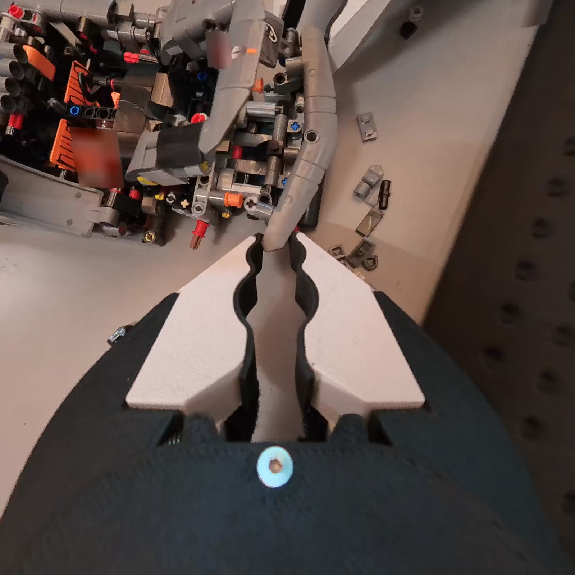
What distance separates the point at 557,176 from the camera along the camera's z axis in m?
0.140

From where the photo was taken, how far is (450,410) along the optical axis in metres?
0.065

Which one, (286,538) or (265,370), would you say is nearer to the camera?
(286,538)

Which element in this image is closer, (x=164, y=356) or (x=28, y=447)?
(x=164, y=356)

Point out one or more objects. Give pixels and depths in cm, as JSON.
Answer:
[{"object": "curved grey plastic bumper panel", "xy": [317, 129], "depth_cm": 12.9}, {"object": "pale tabletop", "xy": [7, 294], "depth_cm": 17.9}]

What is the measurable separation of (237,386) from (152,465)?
0.079ft

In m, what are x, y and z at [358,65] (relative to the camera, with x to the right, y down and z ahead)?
(0.043, -0.136, 0.168)

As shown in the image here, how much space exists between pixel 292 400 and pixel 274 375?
17 mm

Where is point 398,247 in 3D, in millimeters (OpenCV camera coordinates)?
(62, -23, 163)

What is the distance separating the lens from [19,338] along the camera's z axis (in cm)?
17.7

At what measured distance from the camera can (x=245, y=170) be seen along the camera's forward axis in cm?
14.7

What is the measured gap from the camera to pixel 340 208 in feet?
0.546

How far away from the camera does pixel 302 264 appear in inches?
4.21

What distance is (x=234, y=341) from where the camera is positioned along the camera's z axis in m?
0.078

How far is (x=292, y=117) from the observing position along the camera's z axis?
14.7 centimetres

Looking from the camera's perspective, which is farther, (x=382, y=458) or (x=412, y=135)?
(x=412, y=135)

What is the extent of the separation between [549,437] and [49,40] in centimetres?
30.4

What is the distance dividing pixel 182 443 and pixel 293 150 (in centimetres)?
13.6
